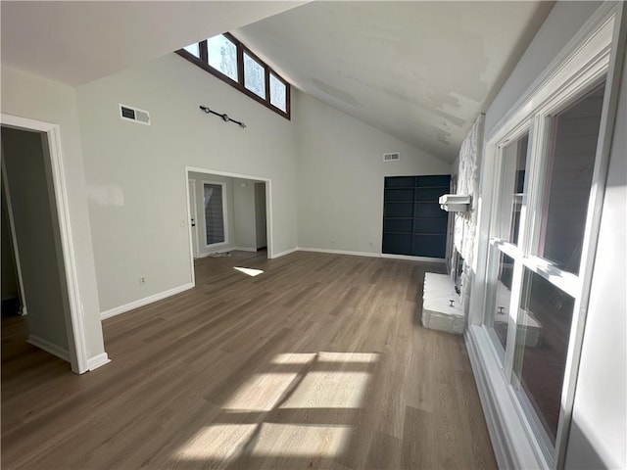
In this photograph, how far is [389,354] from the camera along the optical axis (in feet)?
7.84

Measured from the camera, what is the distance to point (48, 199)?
6.60ft

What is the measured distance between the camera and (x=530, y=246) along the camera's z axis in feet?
5.09

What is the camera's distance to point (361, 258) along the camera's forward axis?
6609mm

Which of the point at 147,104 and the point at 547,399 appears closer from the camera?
the point at 547,399

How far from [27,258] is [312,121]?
635 centimetres

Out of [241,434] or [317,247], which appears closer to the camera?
[241,434]

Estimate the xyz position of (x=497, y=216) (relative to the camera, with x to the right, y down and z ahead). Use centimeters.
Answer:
(166, -16, 230)

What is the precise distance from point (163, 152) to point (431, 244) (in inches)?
228

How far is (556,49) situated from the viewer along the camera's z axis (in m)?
1.08

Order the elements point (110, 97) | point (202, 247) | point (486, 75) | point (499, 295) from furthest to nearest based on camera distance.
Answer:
point (202, 247) → point (110, 97) → point (499, 295) → point (486, 75)

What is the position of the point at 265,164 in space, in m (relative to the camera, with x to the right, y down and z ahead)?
(-1.12, -1.66, 6.02)

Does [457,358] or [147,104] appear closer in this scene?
[457,358]

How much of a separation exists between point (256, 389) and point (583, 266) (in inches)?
80.0

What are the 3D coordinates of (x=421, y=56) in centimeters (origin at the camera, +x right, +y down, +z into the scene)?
(85, -140, 200)

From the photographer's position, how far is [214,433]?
61.7 inches

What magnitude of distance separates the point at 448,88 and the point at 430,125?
1.49 m

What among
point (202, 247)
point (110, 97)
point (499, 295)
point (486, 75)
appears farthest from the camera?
point (202, 247)

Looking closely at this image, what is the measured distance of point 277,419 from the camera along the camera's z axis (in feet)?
5.49

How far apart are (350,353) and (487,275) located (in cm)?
146

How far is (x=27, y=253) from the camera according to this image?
234 cm

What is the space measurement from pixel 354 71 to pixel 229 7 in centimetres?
220

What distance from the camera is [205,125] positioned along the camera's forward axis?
4.34 meters
